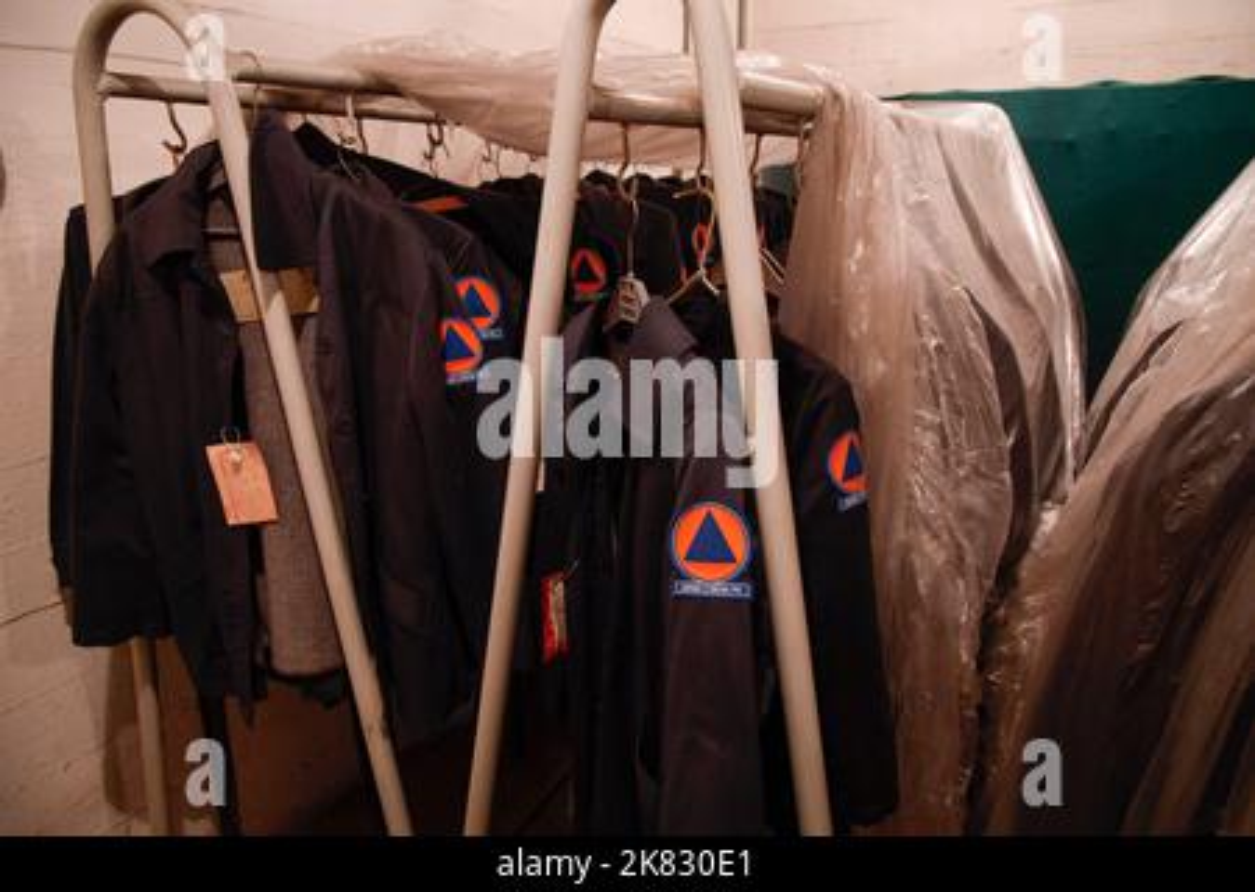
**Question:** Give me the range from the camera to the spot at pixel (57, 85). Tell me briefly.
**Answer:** Close to 54.9 in.

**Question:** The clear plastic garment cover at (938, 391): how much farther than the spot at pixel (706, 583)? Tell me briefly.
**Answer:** My estimate is 11.2 in.

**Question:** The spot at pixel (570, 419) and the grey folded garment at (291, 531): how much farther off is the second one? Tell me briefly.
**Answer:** The grey folded garment at (291, 531) is 8.0 in farther back.

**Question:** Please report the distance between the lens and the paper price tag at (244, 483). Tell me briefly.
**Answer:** 46.9 in, roughly.

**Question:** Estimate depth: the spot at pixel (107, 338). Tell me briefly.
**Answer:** Estimated at 48.0 in.

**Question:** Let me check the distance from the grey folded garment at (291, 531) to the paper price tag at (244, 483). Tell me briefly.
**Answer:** Just about 3.7 in.

